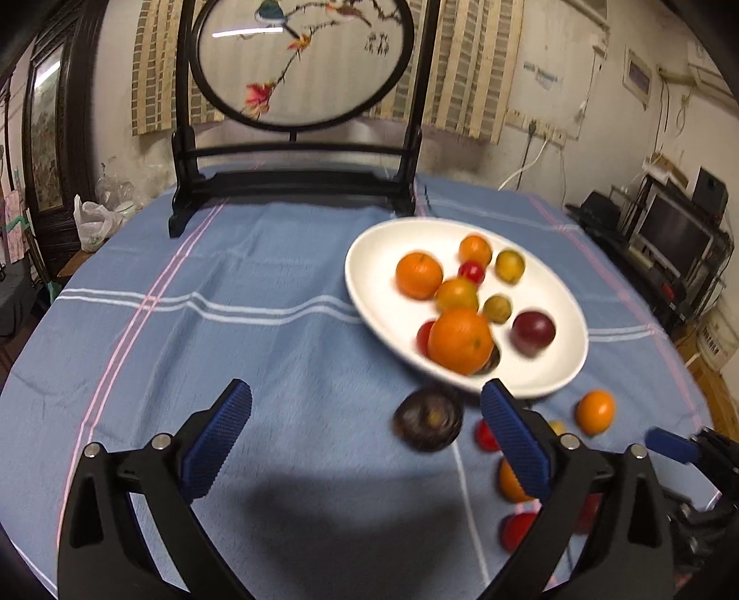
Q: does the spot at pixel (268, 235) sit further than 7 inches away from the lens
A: yes
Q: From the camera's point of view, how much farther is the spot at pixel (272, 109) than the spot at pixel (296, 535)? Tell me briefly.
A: 7.4 inches behind.
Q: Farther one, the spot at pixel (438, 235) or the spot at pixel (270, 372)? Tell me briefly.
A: The spot at pixel (438, 235), I'd say.
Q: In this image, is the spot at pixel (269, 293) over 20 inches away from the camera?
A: no
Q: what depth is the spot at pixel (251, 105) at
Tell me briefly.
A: Looks like 11.5 inches.
